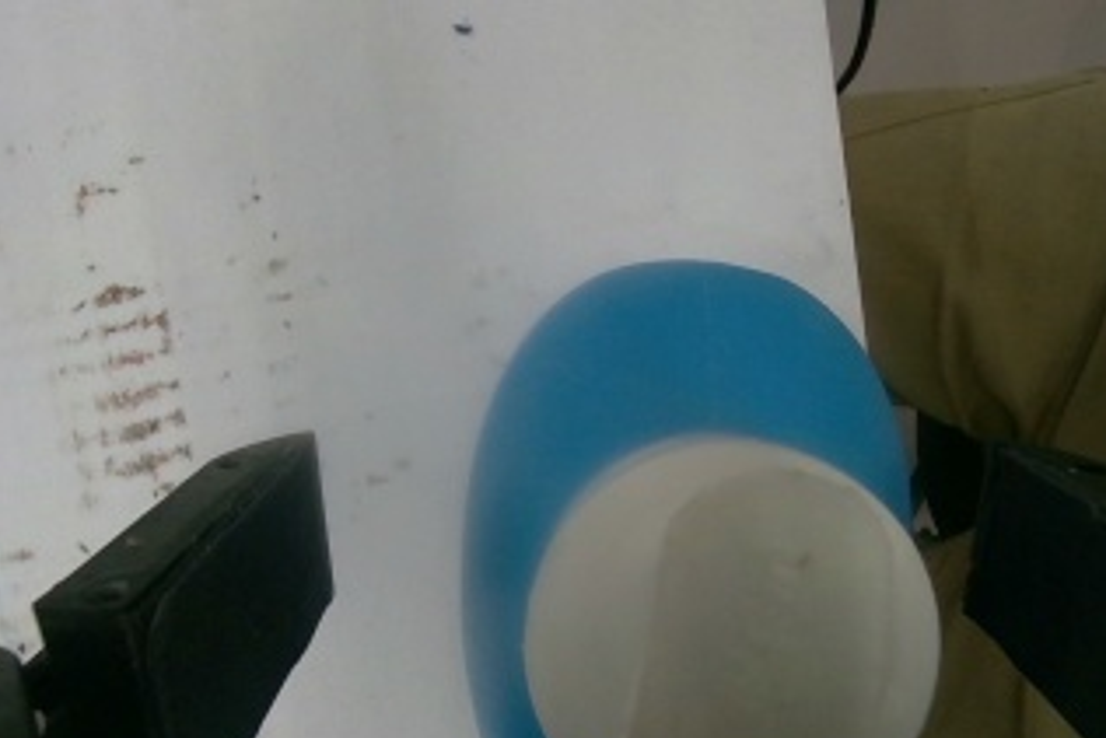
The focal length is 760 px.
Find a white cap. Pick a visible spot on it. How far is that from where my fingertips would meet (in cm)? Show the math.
Where the fingertips would meet: pixel (635, 471), depth ≈ 11.4 cm
White cap: pixel (733, 627), depth ≈ 5.1 cm
Forward = object depth - fingertip depth = 5.1 - 11.4 = -6.3 cm
Right of the fingertips ≈ 0.1 cm
Down from the fingertips ≈ 0.6 cm
Total distance = √(forward² + right² + down²) = √((-6.3)² + 0.1² + 0.6²) = 6.3 cm
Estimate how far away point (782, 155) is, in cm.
24.2
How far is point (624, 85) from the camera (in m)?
0.241
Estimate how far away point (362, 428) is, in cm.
25.0
